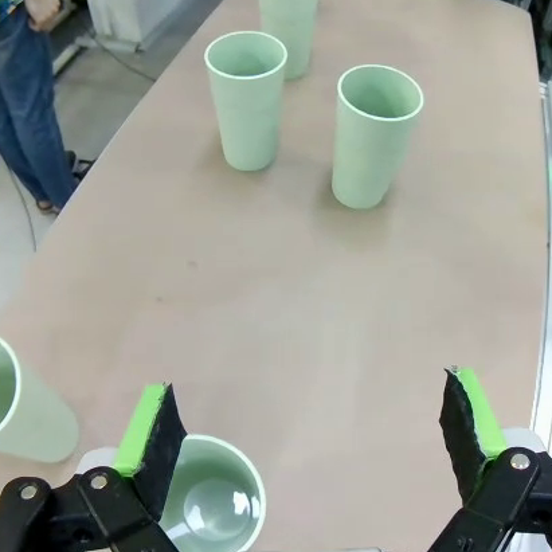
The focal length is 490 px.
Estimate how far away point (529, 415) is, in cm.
44.4
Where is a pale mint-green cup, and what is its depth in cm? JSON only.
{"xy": [246, 61], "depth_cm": 55.0}
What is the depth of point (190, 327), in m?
0.507
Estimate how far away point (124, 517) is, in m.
0.082
